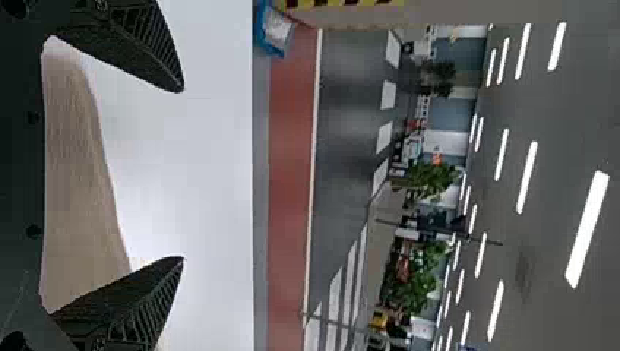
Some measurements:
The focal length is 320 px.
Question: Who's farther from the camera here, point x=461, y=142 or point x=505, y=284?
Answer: point x=461, y=142

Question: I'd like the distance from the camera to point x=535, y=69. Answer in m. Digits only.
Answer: 5.98

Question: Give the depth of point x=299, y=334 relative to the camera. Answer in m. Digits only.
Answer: 3.57

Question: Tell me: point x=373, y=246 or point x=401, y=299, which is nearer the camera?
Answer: point x=373, y=246

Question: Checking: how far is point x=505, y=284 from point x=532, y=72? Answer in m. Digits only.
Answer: 4.13

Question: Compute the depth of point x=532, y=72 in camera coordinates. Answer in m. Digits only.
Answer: 6.16

